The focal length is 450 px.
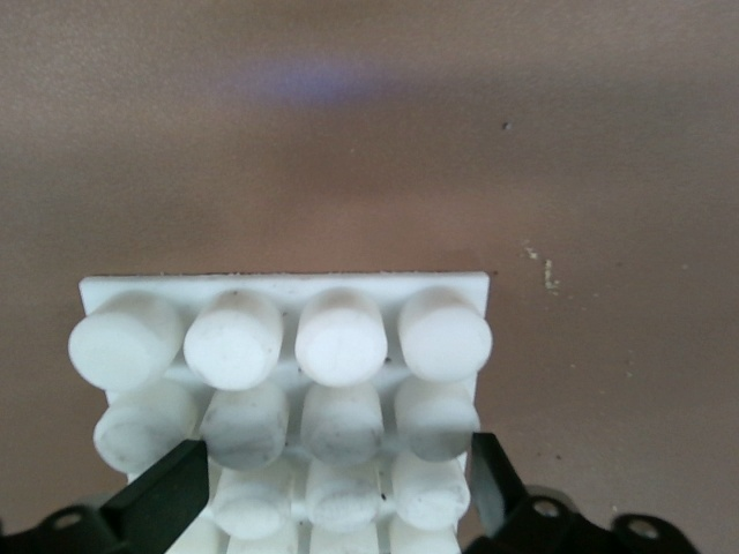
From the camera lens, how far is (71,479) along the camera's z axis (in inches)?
6.64

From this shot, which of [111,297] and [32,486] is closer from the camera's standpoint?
[111,297]

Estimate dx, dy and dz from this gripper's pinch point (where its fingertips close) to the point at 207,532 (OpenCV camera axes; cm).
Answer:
(-5.3, 3.8, 0.7)

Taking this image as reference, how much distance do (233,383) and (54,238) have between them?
70 millimetres

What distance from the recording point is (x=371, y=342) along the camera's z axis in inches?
5.21

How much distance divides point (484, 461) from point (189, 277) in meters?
0.106

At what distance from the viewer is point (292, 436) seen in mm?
165

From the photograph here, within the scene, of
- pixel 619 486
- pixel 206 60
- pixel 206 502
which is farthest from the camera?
pixel 619 486

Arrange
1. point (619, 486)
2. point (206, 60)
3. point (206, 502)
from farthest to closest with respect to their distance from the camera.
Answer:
point (619, 486)
point (206, 502)
point (206, 60)

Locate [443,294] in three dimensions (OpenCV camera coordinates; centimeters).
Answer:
(2.3, 0.5, 14.1)

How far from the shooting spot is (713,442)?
18.6cm

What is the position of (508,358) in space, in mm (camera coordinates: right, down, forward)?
(50, 29, 163)

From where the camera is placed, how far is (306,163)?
131 mm

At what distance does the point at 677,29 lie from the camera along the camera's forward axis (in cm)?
12.5

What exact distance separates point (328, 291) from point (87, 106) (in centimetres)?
8.5

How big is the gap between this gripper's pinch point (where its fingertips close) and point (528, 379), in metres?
0.073

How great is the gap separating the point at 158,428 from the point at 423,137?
0.119m

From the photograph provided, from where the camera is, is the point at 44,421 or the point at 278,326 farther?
the point at 44,421

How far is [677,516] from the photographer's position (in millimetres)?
201

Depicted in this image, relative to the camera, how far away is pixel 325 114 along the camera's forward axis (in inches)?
4.99

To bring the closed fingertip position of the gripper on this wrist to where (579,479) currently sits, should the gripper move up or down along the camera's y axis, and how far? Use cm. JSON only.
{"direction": "down", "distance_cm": 2.5}

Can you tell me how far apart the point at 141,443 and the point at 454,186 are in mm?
124

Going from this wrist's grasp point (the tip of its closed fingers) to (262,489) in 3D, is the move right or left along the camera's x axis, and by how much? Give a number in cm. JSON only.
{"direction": "left", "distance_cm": 2.7}

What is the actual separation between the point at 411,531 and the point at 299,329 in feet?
0.319

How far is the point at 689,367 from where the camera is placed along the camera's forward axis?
170 millimetres

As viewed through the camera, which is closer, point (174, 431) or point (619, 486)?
point (174, 431)

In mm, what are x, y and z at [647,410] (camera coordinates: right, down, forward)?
(109, 52, 176)
